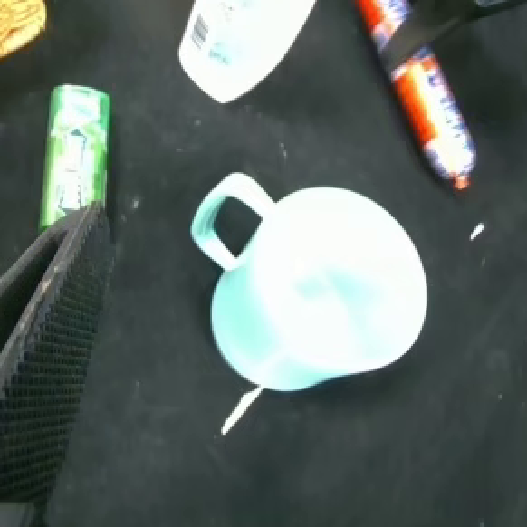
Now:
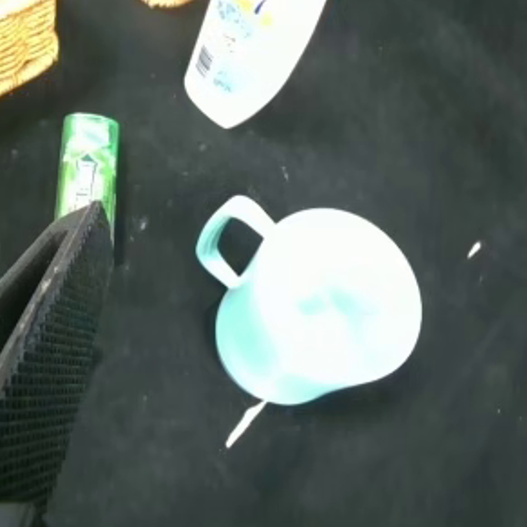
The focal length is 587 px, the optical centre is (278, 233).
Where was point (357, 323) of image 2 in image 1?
[360, 308]
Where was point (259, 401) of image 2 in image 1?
[256, 386]
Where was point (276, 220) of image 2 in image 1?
[275, 198]
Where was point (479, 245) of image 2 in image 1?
[481, 227]
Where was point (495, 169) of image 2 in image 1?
[498, 148]
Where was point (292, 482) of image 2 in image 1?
[289, 470]
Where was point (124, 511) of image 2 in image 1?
[115, 501]
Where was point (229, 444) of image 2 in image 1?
[224, 431]
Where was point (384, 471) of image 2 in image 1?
[384, 458]
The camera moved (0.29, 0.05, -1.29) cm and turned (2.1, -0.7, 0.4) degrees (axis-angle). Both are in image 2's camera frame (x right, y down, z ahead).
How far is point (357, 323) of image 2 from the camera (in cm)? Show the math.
Same point in image 1: (360, 308)
Lens distortion: small
Corrected for the turn = (360, 308) rotated by (-2.1, 0.7, -0.4) degrees = (368, 330)
Shift in x = 368 - 357 = 11 px
Pixels from centre = 368 - 278 = 90 px
Depth = (focal length · move right - pixels from centre · move ahead) / shift = (587 · 0.29 - 90 · (-1.29)) / 11 = (170.23 - (-116.1)) / 11 = 286.33 / 11 = 26.0 cm
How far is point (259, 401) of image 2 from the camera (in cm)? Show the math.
Same point in image 1: (256, 386)
Lens distortion: small
Corrected for the turn = (256, 386) rotated by (-2.1, 0.7, -0.4) degrees = (264, 409)
Shift in y = 409 - 401 = 8 px, too small to triangulate
Depth by eye ≈ 31.3 cm
